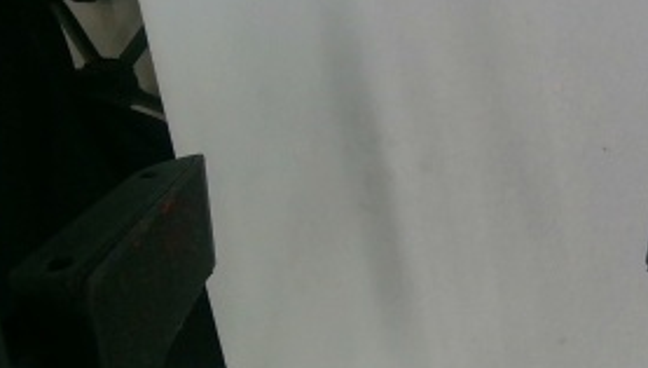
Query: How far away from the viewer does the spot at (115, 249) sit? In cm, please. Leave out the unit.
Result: 7.3
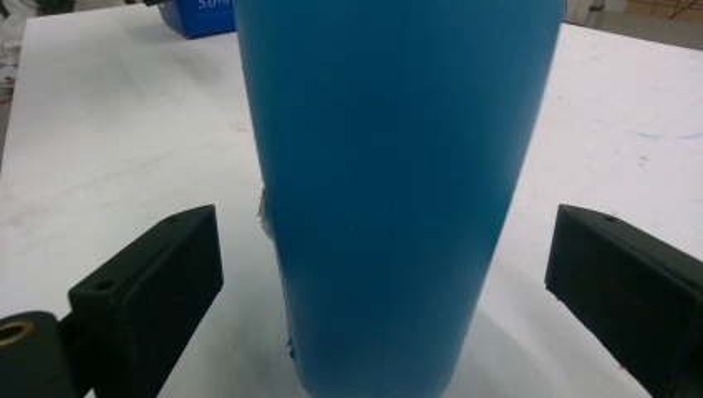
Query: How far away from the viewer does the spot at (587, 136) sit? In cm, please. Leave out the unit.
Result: 20.5
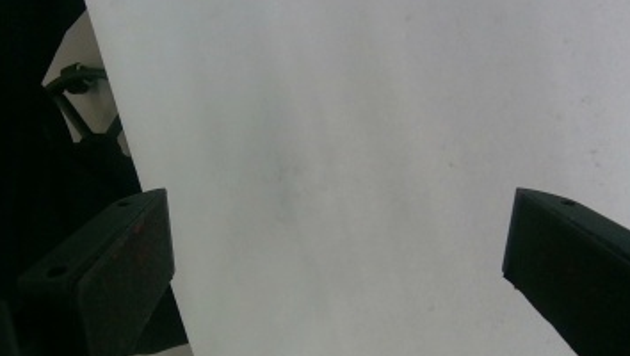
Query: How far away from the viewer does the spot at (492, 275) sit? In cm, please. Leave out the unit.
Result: 17.7
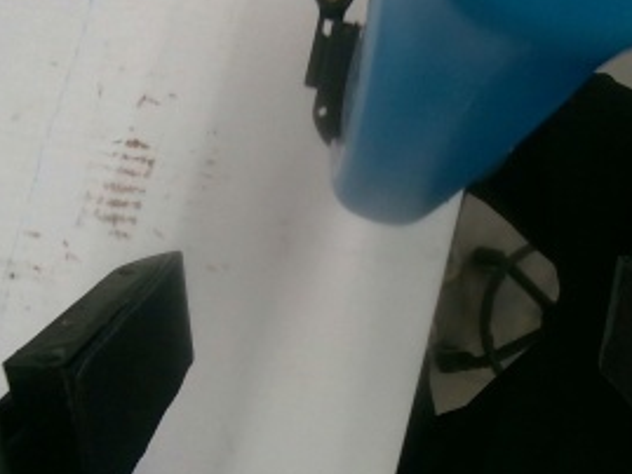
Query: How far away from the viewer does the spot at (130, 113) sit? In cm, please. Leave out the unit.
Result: 37.8
